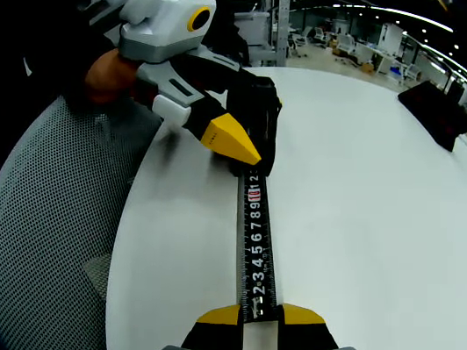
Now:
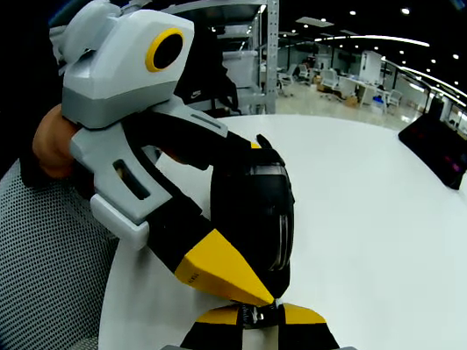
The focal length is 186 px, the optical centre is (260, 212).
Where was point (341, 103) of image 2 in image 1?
[356, 69]
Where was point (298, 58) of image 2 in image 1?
[314, 21]
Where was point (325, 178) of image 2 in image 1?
[319, 113]
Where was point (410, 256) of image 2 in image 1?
[388, 177]
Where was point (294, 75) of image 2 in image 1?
[309, 37]
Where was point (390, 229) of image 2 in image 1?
[371, 154]
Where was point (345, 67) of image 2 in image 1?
[363, 35]
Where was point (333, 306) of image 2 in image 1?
[315, 192]
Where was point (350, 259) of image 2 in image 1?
[332, 165]
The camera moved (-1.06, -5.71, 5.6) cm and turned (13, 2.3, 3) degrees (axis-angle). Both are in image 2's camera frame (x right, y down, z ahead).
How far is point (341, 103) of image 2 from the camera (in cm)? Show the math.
In image 1: (356, 69)
Lens distortion: too large to triangulate
Depth ≈ 294.5 cm
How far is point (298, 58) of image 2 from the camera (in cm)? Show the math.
In image 1: (314, 21)
Lens distortion: too large to triangulate
Depth ≈ 357.6 cm
